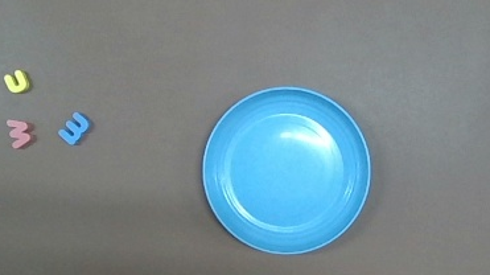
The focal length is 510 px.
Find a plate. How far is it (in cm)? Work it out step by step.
Location: (287, 160)
Edges: (204, 170), (370, 170)
Size in the image = 370 - 204 = 166 px
Real size: about 19.6 cm
Distance from the camera = focal length * real size / size in the image = 510 * 19.6 / 166 = 60.2 cm
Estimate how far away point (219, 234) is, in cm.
63.5
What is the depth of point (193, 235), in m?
0.636
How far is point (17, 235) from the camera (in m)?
0.641
